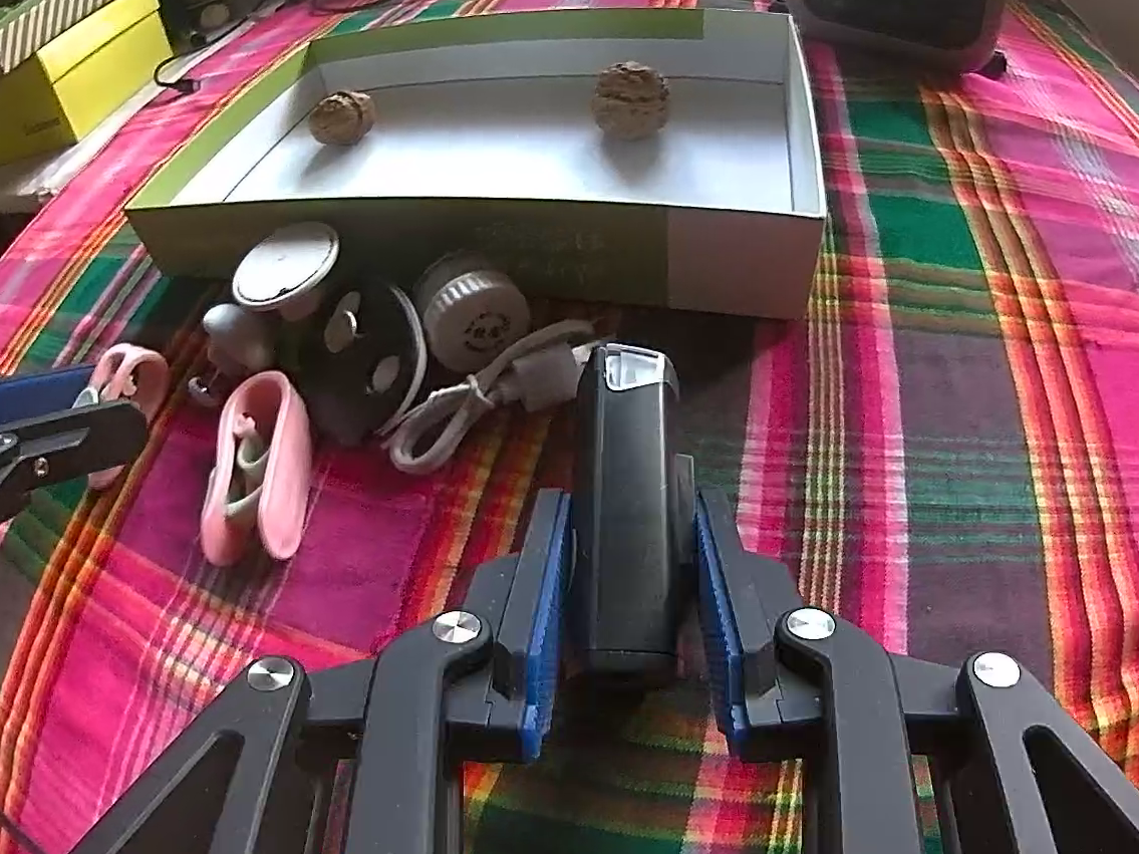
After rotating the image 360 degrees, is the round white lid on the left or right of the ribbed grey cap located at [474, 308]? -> left
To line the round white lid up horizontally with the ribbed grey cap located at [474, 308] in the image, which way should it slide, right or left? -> right
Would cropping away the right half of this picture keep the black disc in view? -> yes
